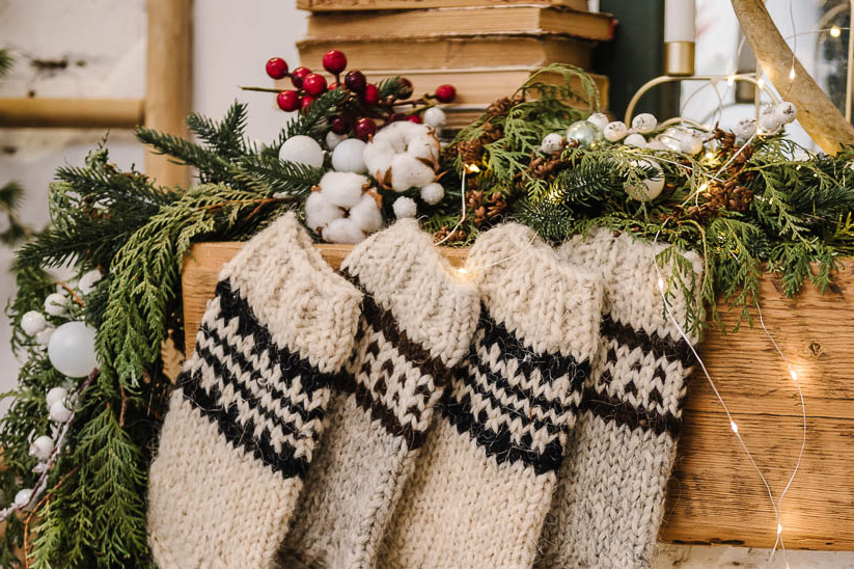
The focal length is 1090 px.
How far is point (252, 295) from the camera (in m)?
0.676
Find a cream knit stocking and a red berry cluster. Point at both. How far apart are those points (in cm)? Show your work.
Cream knit stocking: pixel (238, 523), depth ≈ 68.6 cm
Red berry cluster: pixel (360, 99), depth ≈ 75.8 cm
Difference in the image plane ≈ 29.8 cm
Depth difference = 75.8 - 68.6 = 7.2 cm
Total distance = √(difference in the image plane² + depth difference²) = √(29.8² + 7.2²) = 30.7 cm
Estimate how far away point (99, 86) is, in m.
0.976
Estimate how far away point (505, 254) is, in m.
0.684
